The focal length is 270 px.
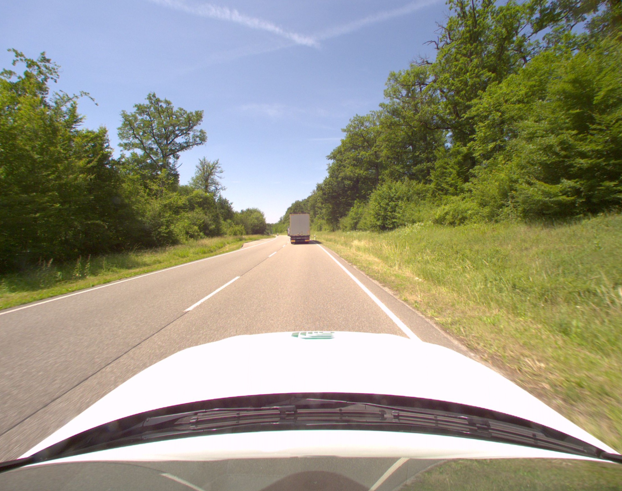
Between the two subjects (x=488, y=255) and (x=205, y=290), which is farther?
(x=488, y=255)

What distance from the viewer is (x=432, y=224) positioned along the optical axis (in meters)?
18.7

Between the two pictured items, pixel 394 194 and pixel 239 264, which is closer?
pixel 239 264

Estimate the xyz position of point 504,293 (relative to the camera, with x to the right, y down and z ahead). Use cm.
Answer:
(437, 106, 611)

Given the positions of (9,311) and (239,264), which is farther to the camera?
(239,264)

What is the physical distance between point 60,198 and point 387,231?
2389 cm

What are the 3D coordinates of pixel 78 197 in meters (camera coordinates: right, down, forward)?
(-13.34, -2.74, 15.07)

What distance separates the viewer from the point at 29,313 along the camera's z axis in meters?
5.42

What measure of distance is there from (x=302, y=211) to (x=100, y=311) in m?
27.4

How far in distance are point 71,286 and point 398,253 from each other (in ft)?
45.7

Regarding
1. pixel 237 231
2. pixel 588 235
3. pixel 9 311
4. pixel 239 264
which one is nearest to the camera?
pixel 9 311

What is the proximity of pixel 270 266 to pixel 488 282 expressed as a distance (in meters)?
8.08

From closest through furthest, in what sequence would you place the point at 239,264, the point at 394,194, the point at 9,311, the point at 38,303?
the point at 9,311 < the point at 38,303 < the point at 239,264 < the point at 394,194

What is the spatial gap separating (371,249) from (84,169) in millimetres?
16782

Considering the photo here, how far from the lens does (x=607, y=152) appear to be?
9.30m

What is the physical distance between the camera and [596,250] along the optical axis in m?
6.46

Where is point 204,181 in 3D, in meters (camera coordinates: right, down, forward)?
(-31.54, -18.80, 77.81)

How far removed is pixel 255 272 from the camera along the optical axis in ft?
34.4

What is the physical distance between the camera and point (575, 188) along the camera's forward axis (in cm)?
926

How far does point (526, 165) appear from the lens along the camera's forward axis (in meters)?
12.6

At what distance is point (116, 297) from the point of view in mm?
6747

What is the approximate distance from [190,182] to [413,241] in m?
75.7

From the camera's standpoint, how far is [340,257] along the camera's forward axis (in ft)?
51.6
